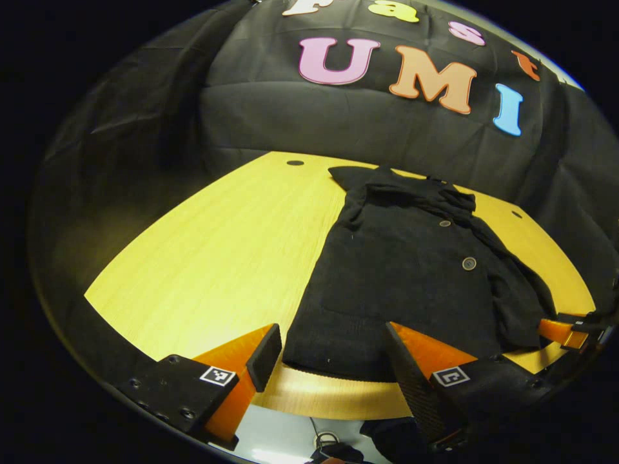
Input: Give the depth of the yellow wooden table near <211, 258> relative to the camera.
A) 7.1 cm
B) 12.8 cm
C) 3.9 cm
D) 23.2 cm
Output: D) 23.2 cm
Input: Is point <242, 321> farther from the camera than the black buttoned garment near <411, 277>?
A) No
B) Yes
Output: A) No
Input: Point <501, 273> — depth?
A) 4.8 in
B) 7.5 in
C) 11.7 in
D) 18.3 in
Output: B) 7.5 in
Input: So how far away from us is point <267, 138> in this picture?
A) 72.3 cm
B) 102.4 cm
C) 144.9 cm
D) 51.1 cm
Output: A) 72.3 cm
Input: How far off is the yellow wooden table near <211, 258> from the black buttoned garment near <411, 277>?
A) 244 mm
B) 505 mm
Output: A) 244 mm
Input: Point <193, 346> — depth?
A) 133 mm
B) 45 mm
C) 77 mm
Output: A) 133 mm
